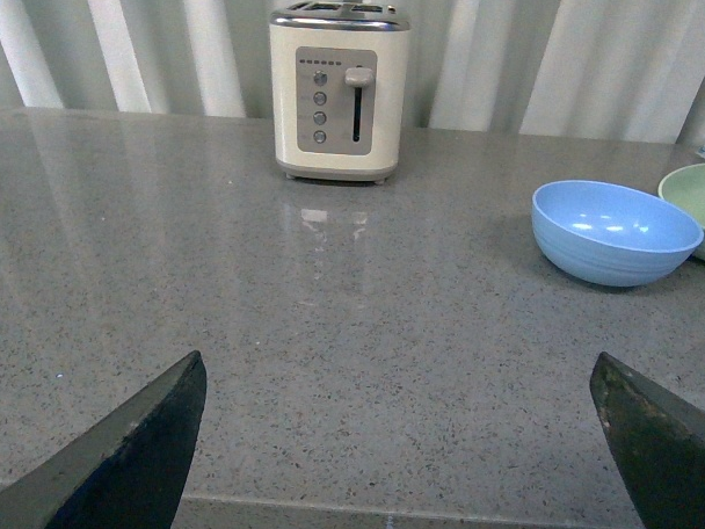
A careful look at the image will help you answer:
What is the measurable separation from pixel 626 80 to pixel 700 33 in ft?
0.34

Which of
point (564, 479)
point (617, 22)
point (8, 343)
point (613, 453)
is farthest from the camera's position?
point (617, 22)

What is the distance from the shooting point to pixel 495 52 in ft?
2.37

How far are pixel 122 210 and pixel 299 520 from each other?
39.3 centimetres

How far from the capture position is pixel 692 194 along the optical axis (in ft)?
1.52

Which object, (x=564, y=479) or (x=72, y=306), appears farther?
(x=72, y=306)

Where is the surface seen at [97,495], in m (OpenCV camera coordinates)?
(-0.036, 0.032, 0.064)

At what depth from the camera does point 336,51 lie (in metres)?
0.47

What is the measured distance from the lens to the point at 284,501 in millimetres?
224

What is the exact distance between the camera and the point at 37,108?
839mm

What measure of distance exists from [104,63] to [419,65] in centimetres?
53.4

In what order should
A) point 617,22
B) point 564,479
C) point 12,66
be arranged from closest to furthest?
point 564,479 → point 617,22 → point 12,66

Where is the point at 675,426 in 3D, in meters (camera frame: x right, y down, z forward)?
(0.054, 0.027, 0.077)

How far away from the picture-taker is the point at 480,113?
30.69 inches

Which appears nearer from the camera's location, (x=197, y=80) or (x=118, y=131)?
(x=118, y=131)

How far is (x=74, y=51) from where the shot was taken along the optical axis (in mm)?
796

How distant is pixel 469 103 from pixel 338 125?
355mm

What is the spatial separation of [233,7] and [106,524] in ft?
2.66

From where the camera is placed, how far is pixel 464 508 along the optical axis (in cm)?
22.3

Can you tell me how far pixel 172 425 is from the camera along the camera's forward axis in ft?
0.27

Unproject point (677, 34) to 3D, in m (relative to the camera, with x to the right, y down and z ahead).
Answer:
(0.487, -0.344, 0.693)

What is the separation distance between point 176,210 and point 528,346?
0.37 meters

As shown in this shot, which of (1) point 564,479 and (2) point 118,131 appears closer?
(1) point 564,479
